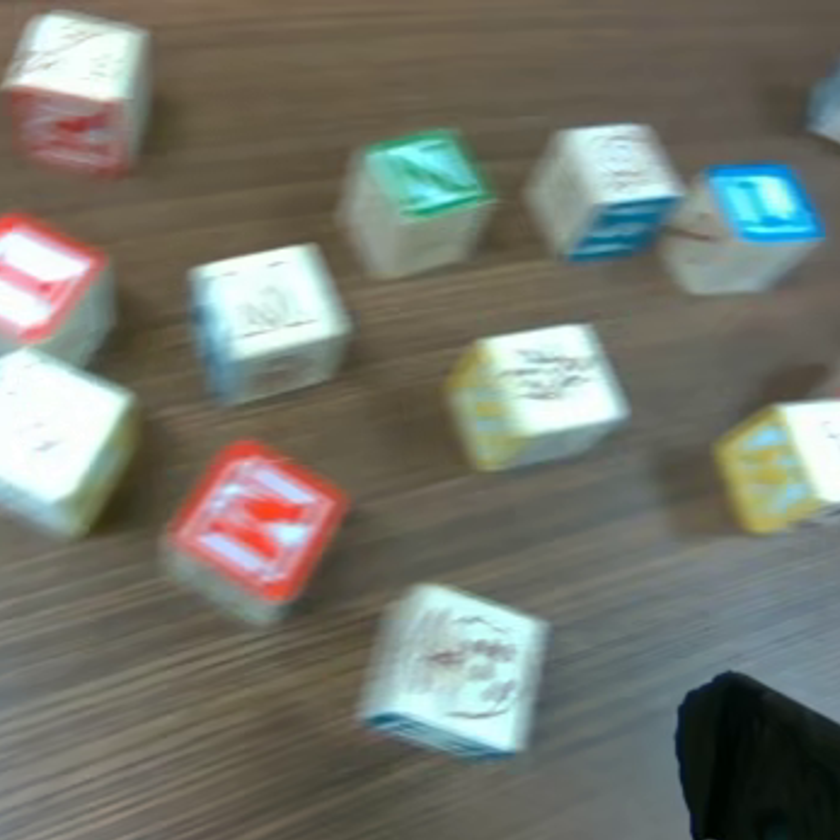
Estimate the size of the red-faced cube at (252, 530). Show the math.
Actual span ≈ 3.9 cm
Opposite edges: (212, 598), (293, 463)
Span in pixels = √((293 - 212)² + (598 - 463)²) = 157 px
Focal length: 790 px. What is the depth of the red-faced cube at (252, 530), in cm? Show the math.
Depth = focal length · actual span / span in pixels = 790 · 3.9 / 157 = 19.6 cm
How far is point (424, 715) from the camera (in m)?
0.168
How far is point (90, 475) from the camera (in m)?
0.183
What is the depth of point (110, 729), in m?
0.184
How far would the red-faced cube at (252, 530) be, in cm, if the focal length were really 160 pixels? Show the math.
Depth = focal length · actual span / span in pixels = 160 · 3.9 / 157 = 4.0 cm
